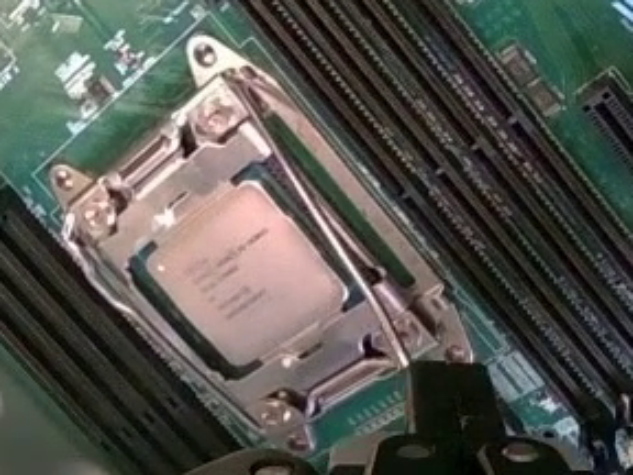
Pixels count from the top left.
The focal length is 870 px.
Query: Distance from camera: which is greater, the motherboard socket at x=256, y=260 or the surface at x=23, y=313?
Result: the surface at x=23, y=313
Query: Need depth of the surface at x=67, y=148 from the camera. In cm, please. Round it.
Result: 23 cm
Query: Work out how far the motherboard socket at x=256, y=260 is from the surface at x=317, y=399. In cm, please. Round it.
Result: 4 cm
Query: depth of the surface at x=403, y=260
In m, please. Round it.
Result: 0.21 m
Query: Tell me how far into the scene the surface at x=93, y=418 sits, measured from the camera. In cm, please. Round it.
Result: 26 cm
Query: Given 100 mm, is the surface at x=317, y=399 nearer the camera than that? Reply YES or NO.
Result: NO
